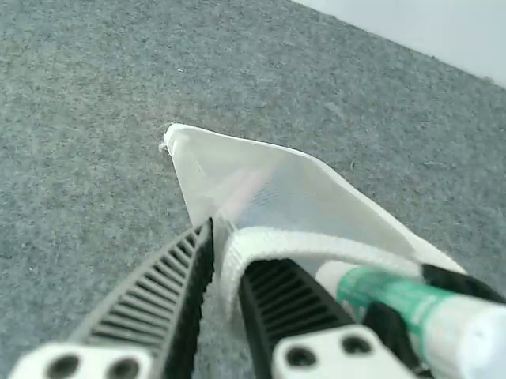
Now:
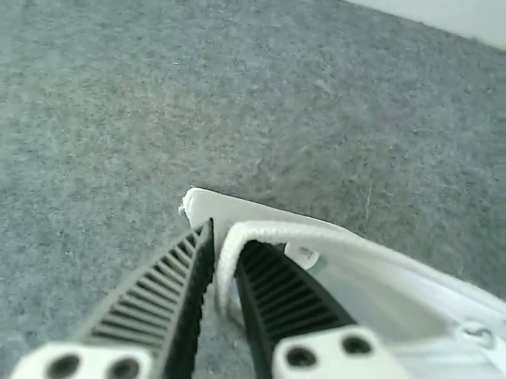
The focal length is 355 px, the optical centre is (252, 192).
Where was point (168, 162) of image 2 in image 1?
[161, 174]
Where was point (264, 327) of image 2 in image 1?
on the gripper
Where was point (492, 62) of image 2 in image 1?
out of view
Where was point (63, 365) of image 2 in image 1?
on the gripper
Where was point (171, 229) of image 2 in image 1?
[157, 249]
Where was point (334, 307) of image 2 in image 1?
on the gripper
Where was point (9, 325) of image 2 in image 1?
out of view
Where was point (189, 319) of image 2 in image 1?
on the gripper
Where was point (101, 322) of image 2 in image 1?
on the gripper
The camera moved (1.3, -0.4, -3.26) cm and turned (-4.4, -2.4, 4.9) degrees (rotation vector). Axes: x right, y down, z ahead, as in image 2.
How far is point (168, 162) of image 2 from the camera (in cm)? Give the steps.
Same point in image 1: (161, 174)
Lens distortion: small
Without the rotation = (161, 174) rotated by (4.4, 2.4, -4.9) degrees = (174, 154)
Shift in y = 154 - 162 = -8 px, too small to triangulate
Estimated depth ≈ 32.7 cm
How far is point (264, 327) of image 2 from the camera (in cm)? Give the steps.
Same point in image 1: it moves with the camera, so can't triangulate
Estimated depth ≈ 8.6 cm
